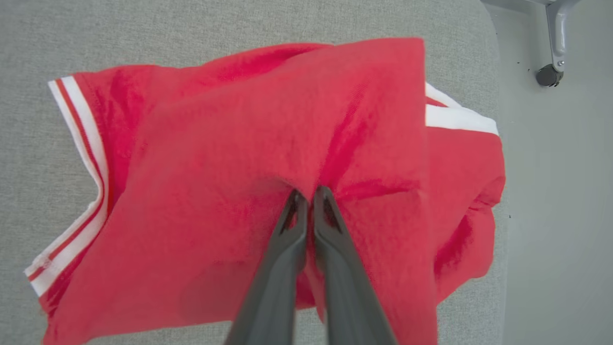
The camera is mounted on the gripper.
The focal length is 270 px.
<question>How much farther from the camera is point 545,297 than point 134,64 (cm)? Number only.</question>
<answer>48.4</answer>
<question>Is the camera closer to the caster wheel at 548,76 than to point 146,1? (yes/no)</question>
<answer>no</answer>
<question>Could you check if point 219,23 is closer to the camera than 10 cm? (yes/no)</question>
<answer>no</answer>
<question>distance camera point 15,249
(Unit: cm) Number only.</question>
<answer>16.4</answer>
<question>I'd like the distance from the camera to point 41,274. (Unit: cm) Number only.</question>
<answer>15.8</answer>
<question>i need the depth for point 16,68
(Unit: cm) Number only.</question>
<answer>17.0</answer>
